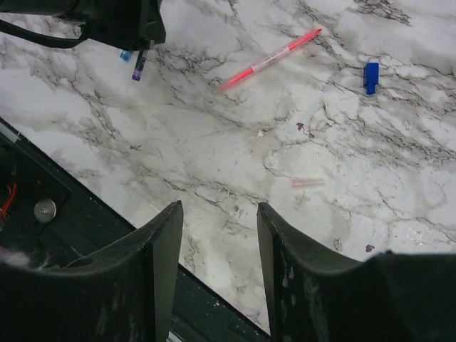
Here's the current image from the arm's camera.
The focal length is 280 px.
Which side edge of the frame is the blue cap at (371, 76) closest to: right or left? Right
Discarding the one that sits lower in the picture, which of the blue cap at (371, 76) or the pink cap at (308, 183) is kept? The blue cap
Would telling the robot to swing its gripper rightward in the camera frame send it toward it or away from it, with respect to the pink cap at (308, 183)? Toward it
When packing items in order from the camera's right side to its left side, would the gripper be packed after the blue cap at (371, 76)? Yes
